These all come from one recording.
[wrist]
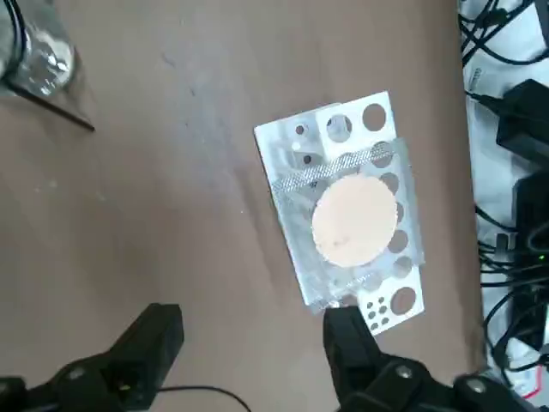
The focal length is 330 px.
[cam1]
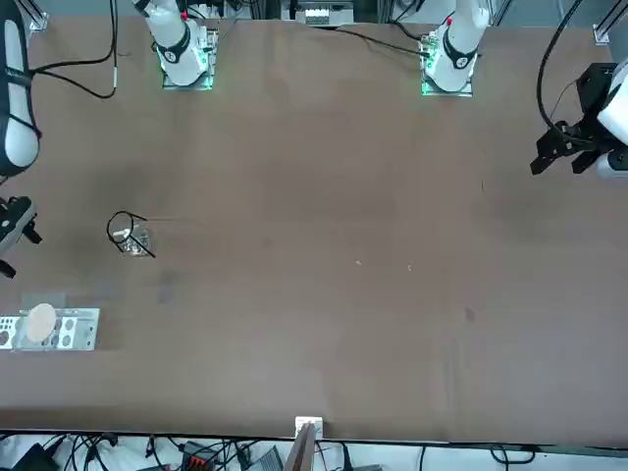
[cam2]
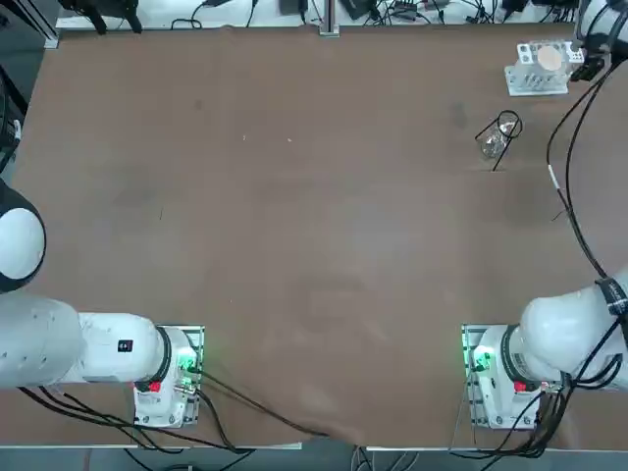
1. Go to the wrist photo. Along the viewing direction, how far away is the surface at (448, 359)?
49.9 cm.
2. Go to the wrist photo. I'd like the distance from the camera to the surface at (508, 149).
41.8 cm.
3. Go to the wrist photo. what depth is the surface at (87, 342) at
34.8 cm.
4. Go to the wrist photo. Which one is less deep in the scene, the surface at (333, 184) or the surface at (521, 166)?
The surface at (333, 184).
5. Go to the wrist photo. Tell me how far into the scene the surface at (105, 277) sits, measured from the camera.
33.9 cm.
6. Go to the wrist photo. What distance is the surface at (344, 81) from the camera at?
36.3 cm.
